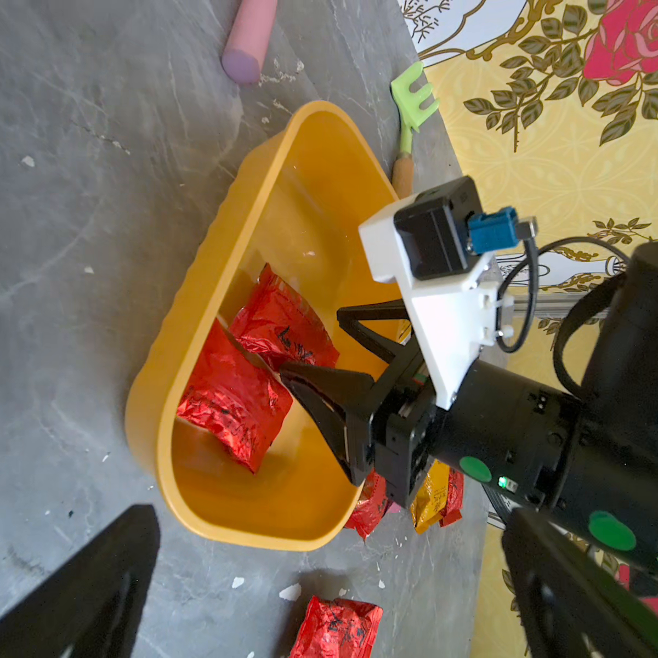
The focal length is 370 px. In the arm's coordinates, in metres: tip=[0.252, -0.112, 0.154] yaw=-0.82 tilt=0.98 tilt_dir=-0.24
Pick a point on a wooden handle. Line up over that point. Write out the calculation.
Wooden handle: at (404, 163)
Going straight down, the gripper lands at: (159, 455)
Offset right in the picture ≈ 0.305 m
Offset up in the picture ≈ 0.217 m
Picture right, in the arm's axes = (cos(yaw), sin(yaw)) = (cos(-0.82), sin(-0.82)) = (0.682, -0.731)
Picture up, in the arm's axes = (-sin(yaw), cos(yaw)) = (0.731, 0.682)
Move = offset right * picture right + offset up * picture up = 0.305 * (0.682, -0.731) + 0.217 * (0.731, 0.682) = (0.367, -0.075) m
Target = tip + move = (0.252, -0.112) + (0.367, -0.075) = (0.619, -0.187) m
Length of the move = sqrt(0.367^2 + (-0.075)^2) = 0.375 m
Lined up before the move (within 0.02 m)? 0.375 >= 0.02, so no
